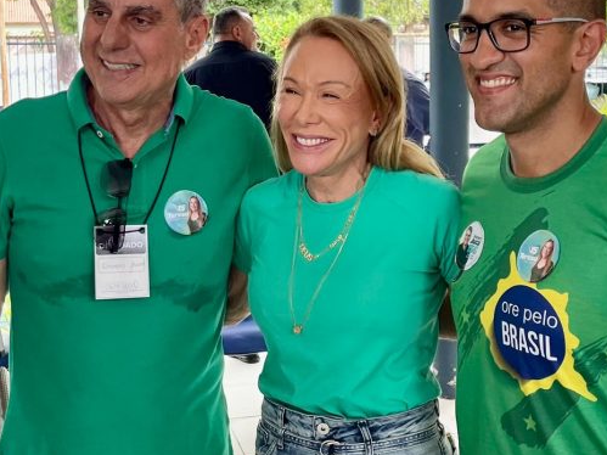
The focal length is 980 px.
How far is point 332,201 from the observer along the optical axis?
1606 mm

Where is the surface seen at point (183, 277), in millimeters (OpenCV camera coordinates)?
(-205, 86, 1684)

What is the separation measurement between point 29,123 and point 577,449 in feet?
3.41

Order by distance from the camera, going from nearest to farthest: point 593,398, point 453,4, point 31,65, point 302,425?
point 593,398 → point 302,425 → point 453,4 → point 31,65

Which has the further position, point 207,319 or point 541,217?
point 207,319

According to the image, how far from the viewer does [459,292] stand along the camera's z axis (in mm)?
1441

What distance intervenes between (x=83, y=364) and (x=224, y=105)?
539 mm

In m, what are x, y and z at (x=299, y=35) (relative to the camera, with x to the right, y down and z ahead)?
(-0.01, -0.32, 1.65)

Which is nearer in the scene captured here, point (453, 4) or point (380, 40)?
point (380, 40)

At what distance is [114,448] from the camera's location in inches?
65.0

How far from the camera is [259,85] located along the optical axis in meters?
5.25

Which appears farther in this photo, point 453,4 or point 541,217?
point 453,4

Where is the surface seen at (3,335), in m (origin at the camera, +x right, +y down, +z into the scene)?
(-1.18, 0.42, 3.90)

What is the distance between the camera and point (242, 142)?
1800 millimetres

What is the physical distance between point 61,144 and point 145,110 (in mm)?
155

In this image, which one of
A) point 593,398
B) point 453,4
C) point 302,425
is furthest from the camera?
point 453,4

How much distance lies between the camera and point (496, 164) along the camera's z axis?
1.50m

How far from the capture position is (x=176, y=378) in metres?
1.68

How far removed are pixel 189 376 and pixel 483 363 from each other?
553 mm

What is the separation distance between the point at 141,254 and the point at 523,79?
2.25 feet

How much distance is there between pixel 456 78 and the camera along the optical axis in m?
4.22

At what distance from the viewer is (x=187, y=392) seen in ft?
5.55

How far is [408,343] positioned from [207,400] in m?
0.40
